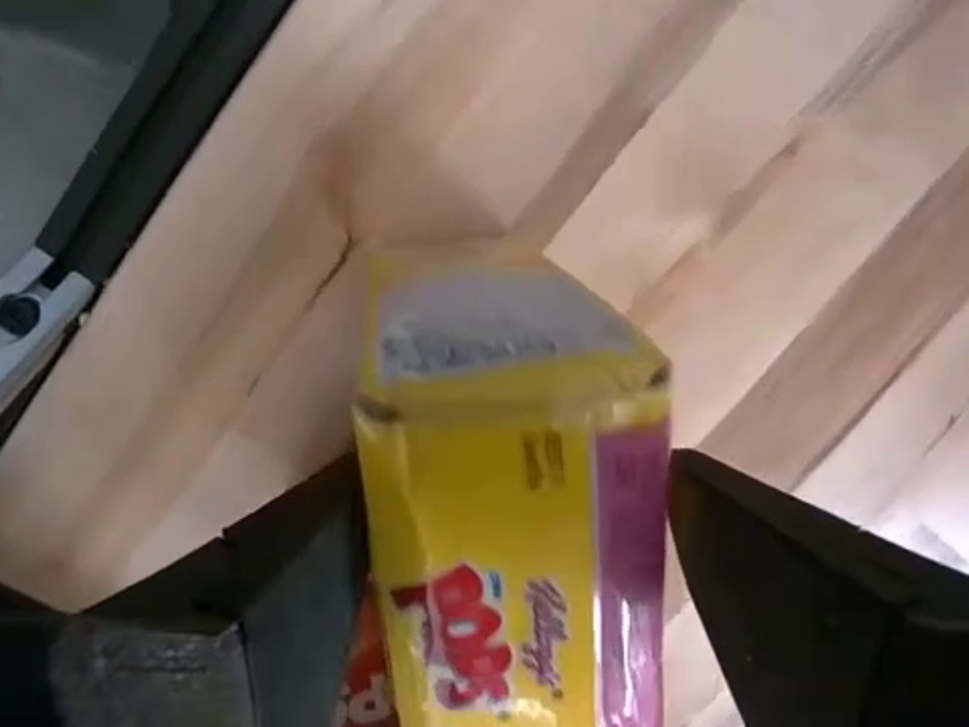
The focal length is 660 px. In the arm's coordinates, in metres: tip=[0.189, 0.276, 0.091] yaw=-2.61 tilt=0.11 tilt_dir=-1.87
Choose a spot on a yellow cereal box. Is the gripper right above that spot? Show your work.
Yellow cereal box: pixel (511, 505)
Where the gripper would land: (531, 476)
Error right in the picture ≈ -0.007 m
Error up in the picture ≈ 0.008 m (measured in the arm's xy plane; from this camera angle, the point appears below the landing spot)
Picture right, in the arm's axes = (cos(yaw), sin(yaw)) = (cos(-2.61), sin(-2.61)) = (-0.862, -0.507)
Picture up, in the arm's axes = (-sin(yaw), cos(yaw)) = (0.507, -0.862)
Move = error right × picture right + error up × picture up = -0.007 × (-0.862, -0.507) + 0.008 × (0.507, -0.862) = (0.010, -0.003) m
Goal = tip + move = (0.189, 0.276) + (0.010, -0.003) = (0.199, 0.273) m
Length of the move = √(0.010² + (-0.003)²) = 0.010 m
Lined up (within 0.02 m)? 0.010 < 0.02, so yes
